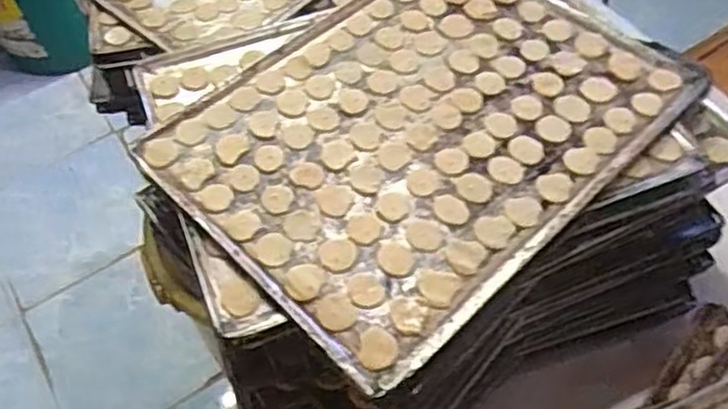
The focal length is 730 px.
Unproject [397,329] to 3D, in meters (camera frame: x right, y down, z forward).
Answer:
(0.024, 0.092, 0.552)

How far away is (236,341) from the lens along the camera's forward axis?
56.1 cm

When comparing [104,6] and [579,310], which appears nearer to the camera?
[579,310]

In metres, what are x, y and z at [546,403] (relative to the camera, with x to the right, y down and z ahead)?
(0.174, 0.190, 0.734)

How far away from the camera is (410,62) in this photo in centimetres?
72.8

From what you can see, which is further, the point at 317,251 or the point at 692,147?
the point at 692,147

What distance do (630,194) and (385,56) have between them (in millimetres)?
266

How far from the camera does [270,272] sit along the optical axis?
580 mm

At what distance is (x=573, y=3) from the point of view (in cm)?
80.4

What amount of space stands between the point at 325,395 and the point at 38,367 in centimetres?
127.9

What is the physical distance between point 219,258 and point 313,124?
0.540ft

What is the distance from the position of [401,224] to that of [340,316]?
99mm

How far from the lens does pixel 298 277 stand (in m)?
0.576

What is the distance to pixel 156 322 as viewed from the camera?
1.651m

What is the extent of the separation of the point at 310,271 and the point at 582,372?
1.041ft

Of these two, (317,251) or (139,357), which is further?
(139,357)

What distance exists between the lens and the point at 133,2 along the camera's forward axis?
3.051ft

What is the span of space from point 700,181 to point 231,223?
41.3 centimetres

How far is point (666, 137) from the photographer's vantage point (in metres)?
0.679

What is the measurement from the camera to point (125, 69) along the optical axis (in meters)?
0.884

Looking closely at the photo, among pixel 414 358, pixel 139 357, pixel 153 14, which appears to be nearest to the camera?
pixel 414 358

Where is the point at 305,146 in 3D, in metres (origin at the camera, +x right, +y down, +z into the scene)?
(-0.054, -0.054, 0.663)

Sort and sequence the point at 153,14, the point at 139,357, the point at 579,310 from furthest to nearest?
the point at 139,357 > the point at 153,14 > the point at 579,310
